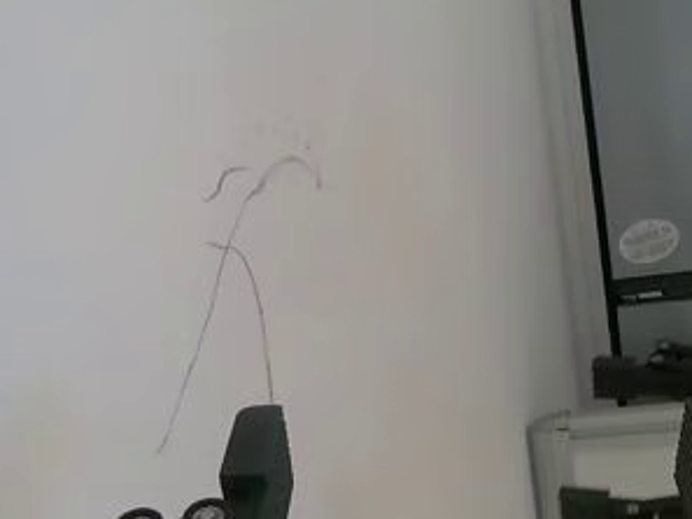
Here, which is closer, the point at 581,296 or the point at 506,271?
the point at 506,271

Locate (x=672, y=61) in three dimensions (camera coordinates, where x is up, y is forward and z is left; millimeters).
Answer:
(215, 979, -354)

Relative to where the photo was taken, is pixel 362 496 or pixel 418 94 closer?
pixel 362 496

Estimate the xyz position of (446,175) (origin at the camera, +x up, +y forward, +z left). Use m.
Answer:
(0.058, 0.648, -0.071)

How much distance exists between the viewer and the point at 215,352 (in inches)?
14.54

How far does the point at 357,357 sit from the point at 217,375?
13.2cm

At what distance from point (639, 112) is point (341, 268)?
635 millimetres

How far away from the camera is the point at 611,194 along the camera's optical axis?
1.013 metres

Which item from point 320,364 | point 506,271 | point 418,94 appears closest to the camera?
point 320,364

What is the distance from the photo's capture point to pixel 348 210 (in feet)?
1.593

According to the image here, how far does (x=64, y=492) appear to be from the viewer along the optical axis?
0.288 metres

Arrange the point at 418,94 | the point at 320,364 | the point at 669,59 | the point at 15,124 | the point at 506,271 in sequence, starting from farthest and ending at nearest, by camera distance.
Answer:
the point at 669,59 → the point at 506,271 → the point at 418,94 → the point at 320,364 → the point at 15,124

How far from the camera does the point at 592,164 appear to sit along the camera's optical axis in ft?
3.323

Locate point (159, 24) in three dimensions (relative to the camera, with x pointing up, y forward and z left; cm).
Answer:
(8.3, 34.5, 6.5)

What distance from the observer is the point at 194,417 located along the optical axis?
354 millimetres

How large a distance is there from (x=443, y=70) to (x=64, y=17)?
0.397 m

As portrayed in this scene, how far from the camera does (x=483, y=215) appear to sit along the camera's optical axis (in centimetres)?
72.5

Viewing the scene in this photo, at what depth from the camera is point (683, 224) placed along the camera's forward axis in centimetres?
98.7

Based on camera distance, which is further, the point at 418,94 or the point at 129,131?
the point at 418,94

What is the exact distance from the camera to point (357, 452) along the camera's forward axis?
0.478 meters

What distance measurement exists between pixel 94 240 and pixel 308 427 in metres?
0.162

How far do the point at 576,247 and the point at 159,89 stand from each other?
2.483ft

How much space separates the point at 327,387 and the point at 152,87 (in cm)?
17.9
